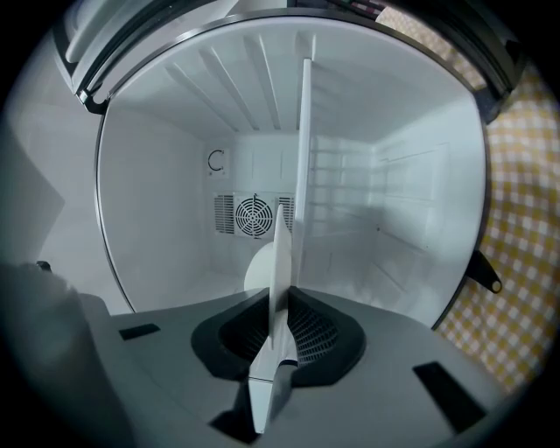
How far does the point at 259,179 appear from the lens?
0.250m

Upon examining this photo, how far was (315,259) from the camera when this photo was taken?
282 millimetres

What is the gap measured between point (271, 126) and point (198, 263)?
320mm

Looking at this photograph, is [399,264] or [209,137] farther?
[209,137]

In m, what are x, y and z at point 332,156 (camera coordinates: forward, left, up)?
(0.228, -0.101, 0.129)

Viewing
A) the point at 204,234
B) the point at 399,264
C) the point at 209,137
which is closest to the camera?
the point at 399,264

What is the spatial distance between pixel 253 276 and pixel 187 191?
219mm

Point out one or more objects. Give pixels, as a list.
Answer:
- plate (259, 269)

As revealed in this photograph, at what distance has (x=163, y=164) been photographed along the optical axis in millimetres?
162

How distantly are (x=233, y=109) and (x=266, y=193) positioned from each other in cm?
15.3

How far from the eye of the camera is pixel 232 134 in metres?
0.223

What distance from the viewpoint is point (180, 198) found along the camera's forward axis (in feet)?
0.695

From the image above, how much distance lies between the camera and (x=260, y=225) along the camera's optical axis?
0.268 m

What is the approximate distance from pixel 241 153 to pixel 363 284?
1.216 feet

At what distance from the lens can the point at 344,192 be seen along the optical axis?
24.1 cm

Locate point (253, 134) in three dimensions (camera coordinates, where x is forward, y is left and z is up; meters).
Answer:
(0.226, 0.051, 0.172)

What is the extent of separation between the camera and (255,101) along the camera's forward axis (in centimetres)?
13.1

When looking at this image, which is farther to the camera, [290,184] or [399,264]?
[290,184]
